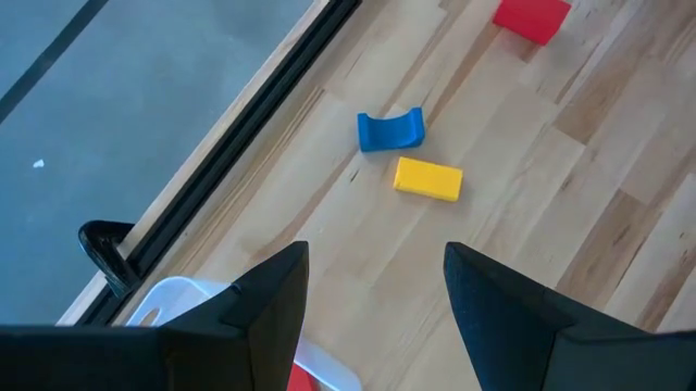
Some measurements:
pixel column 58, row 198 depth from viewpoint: 1.323 metres.
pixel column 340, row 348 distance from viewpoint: 0.325 metres.
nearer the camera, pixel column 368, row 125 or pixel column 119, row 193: Pixel column 368, row 125.
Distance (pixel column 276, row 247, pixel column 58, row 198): 1.427 metres.
